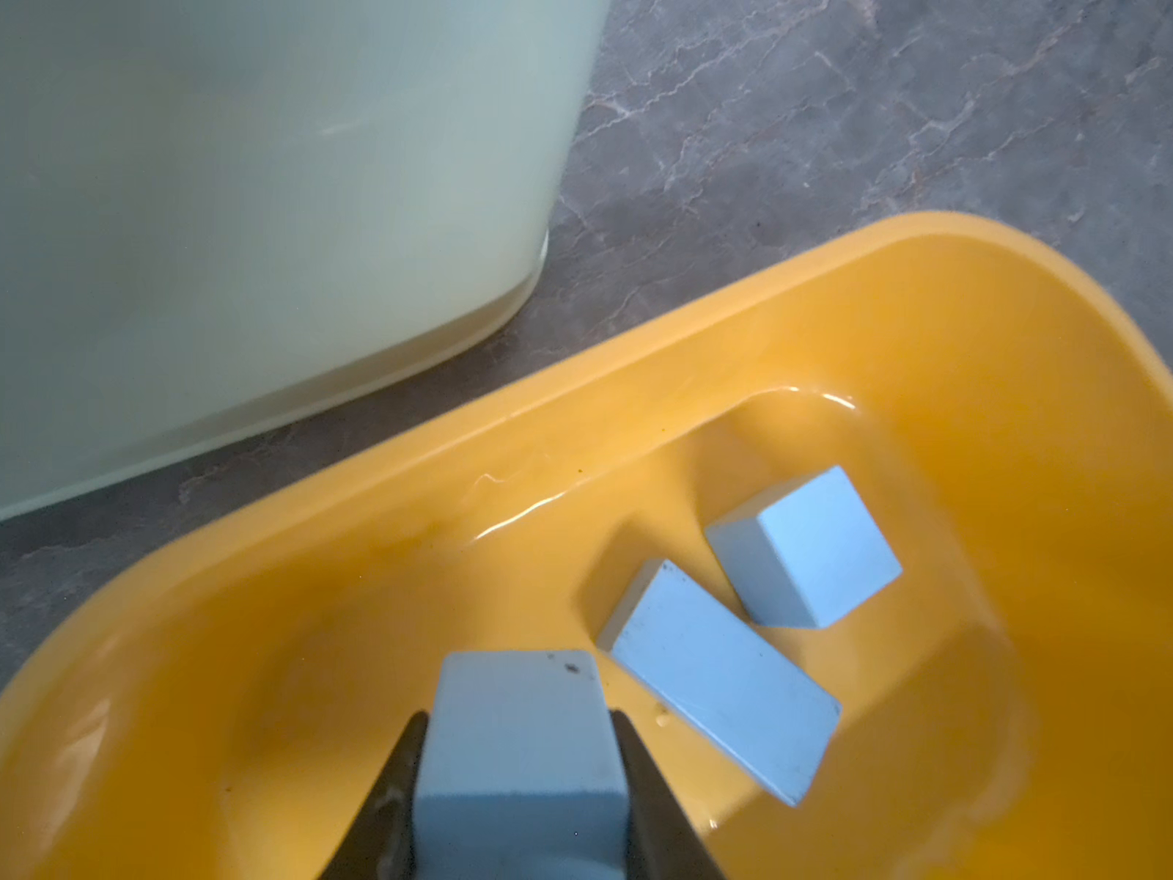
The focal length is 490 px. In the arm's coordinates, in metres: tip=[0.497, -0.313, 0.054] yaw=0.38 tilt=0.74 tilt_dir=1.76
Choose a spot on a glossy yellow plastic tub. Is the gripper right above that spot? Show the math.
Glossy yellow plastic tub: pixel (181, 743)
Going straight down, the gripper lands at: (518, 721)
Offset right in the image ≈ -0.069 m
Offset up in the image ≈ -0.007 m
Image right, in the arm's axes = (cos(yaw), sin(yaw)) = (cos(0.38), sin(0.38)) = (0.929, 0.371)
Image up, in the arm's axes = (-sin(yaw), cos(yaw)) = (-0.371, 0.929)
Move = offset right × image right + offset up × image up = -0.069 × (0.929, 0.371) + (-0.007) × (-0.371, 0.929) = (-0.062, -0.032) m
New position = tip + move = (0.497, -0.313) + (-0.062, -0.032) = (0.435, -0.345) m
Length of the move = √((-0.062)² + (-0.032)²) = 0.070 m
Lined up (within 0.02 m)? 0.070 ≥ 0.02, so no
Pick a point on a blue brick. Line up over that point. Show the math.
Blue brick: pixel (523, 790)
Going straight down, the gripper lands at: (518, 721)
Offset right in the image ≈ -0.005 m
Offset up in the image ≈ 0.001 m
Image right, in the arm's axes = (cos(yaw), sin(yaw)) = (cos(0.38), sin(0.38)) = (0.929, 0.371)
Image up, in the arm's axes = (-sin(yaw), cos(yaw)) = (-0.371, 0.929)
Move = offset right × image right + offset up × image up = -0.005 × (0.929, 0.371) + 0.001 × (-0.371, 0.929) = (-0.005, -0.001) m
New position = tip + move = (0.497, -0.313) + (-0.005, -0.001) = (0.492, -0.314) m
Length of the move = √((-0.005)² + (-0.001)²) = 0.005 m
Lined up before moving (within 0.02 m)? 0.005 < 0.02, so yes
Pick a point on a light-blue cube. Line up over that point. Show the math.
Light-blue cube: pixel (802, 551)
Going straight down, the gripper lands at: (518, 721)
Offset right in the image ≈ 0.075 m
Offset up in the image ≈ 0.031 m
Image right, in the arm's axes = (cos(yaw), sin(yaw)) = (cos(0.38), sin(0.38)) = (0.929, 0.371)
Image up, in the arm's axes = (-sin(yaw), cos(yaw)) = (-0.371, 0.929)
Move = offset right × image right + offset up × image up = 0.075 × (0.929, 0.371) + 0.031 × (-0.371, 0.929) = (0.058, 0.057) m
New position = tip + move = (0.497, -0.313) + (0.058, 0.057) = (0.555, -0.256) m
Length of the move = √(0.058² + 0.057²) = 0.081 m
Lined up before moving (within 0.02 m)? 0.081 ≥ 0.02, so no
